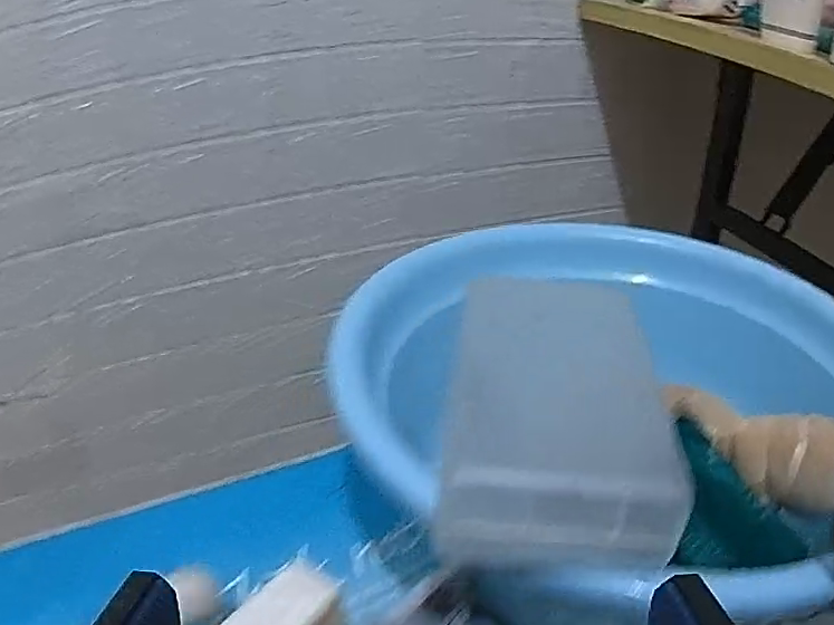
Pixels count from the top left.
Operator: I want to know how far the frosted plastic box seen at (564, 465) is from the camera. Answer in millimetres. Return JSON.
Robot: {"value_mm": 157}
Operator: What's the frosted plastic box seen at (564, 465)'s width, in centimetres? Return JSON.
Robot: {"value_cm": 6.0}
